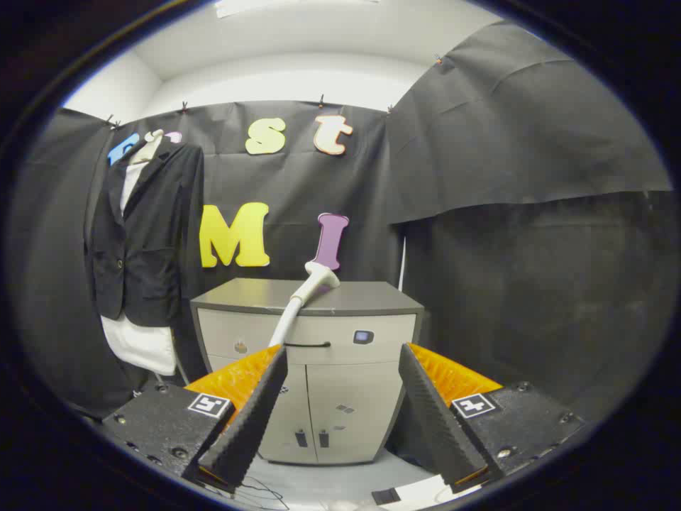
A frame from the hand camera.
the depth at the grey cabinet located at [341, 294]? Approximately 577 millimetres
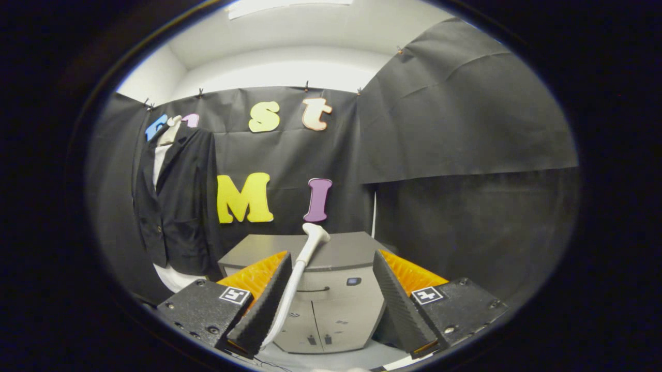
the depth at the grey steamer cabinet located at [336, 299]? Approximately 387 millimetres
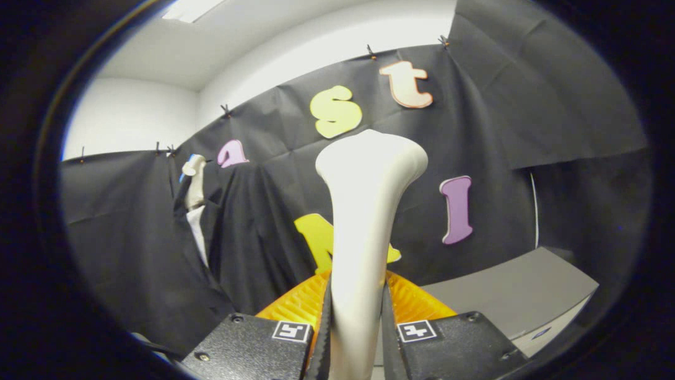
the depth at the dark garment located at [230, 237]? Approximately 374 millimetres
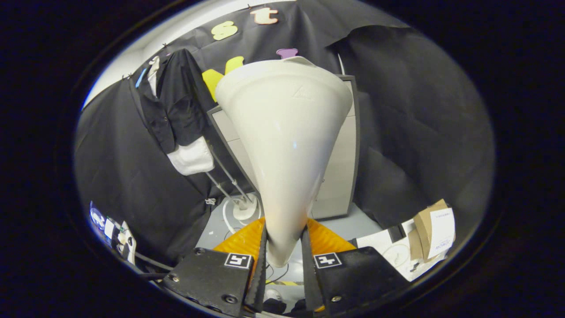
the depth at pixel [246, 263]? Approximately 56 millimetres
